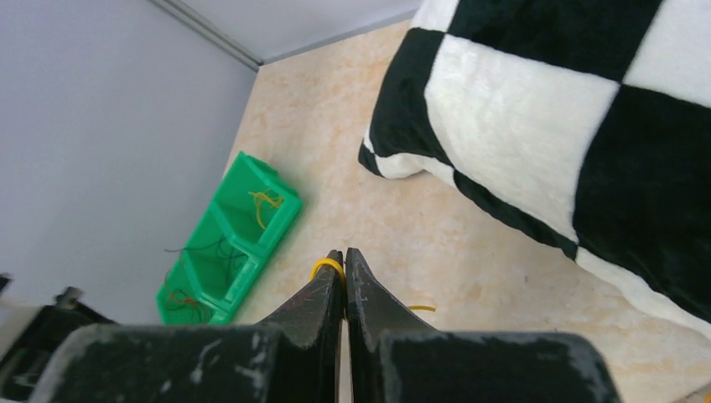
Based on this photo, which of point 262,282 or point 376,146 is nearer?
point 376,146

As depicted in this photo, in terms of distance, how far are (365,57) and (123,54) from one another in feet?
1.709

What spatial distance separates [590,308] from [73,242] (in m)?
0.882

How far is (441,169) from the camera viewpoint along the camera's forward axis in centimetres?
42.2

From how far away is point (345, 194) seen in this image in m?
0.596

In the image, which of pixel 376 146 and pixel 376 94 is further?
pixel 376 94

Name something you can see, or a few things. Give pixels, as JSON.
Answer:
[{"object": "yellow wire", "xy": [325, 262]}]

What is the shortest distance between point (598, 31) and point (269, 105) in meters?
0.734

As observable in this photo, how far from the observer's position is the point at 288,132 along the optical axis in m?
0.762

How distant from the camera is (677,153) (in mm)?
188

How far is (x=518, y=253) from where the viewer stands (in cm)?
39.6

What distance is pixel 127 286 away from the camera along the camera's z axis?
0.803 m

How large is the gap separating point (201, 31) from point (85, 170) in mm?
413

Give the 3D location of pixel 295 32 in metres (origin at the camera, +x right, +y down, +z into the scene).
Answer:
(-0.135, -0.384, 0.808)

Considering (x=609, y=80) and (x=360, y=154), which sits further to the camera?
(x=360, y=154)

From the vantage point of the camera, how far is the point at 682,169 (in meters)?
0.188

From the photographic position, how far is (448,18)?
0.312m

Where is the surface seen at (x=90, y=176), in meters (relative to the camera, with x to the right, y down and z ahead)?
(-0.544, -0.056, 0.737)
